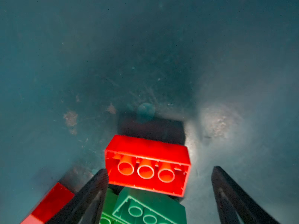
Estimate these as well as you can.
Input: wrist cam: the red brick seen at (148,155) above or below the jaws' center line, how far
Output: 0.6 inches up
